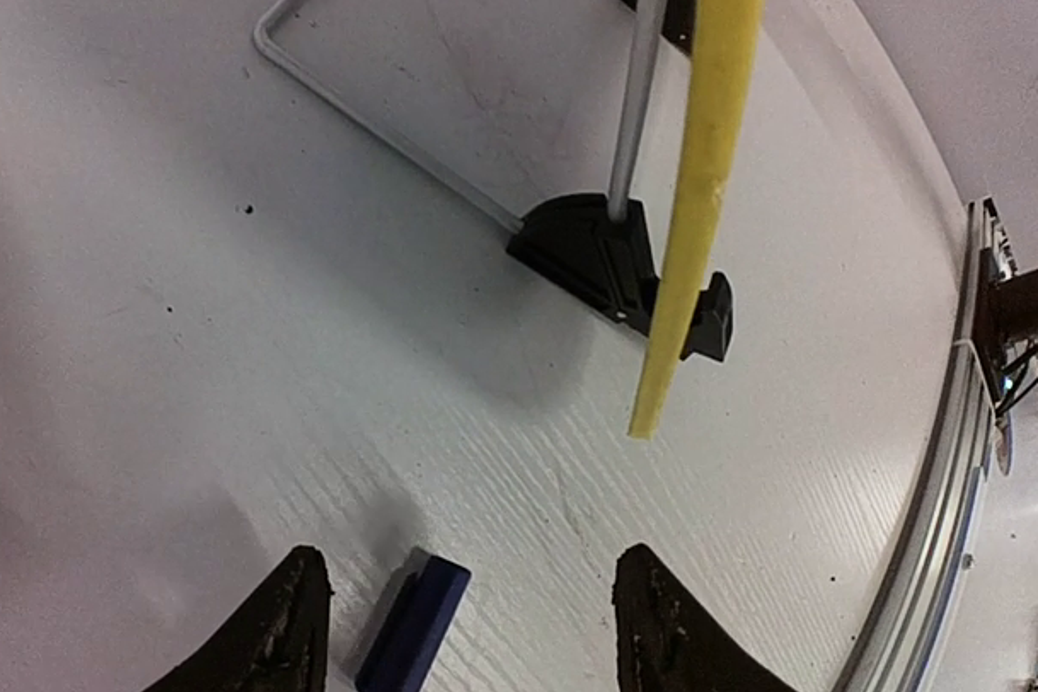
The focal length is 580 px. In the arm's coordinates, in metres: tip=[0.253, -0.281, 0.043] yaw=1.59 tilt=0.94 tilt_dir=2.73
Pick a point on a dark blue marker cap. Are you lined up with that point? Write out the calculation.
Dark blue marker cap: at (411, 626)
Going straight down, the gripper lands at: (392, 549)
Error right in the picture: about 0.002 m
Error up in the picture: about -0.018 m
Picture right, in the arm's axes = (cos(yaw), sin(yaw)) = (cos(1.59), sin(1.59)) = (-0.019, 1.000)
Picture up, in the arm's axes = (-sin(yaw), cos(yaw)) = (-1.000, -0.019)
Move = error right * picture right + error up * picture up = 0.002 * (-0.019, 1.000) + (-0.018) * (-1.000, -0.019) = (0.018, 0.002) m
Target = tip + move = (0.253, -0.281) + (0.018, 0.002) = (0.271, -0.279) m
Length of the move = sqrt(0.018^2 + 0.002^2) = 0.018 m
Lined up (within 0.02 m)? 0.018 < 0.02, so yes
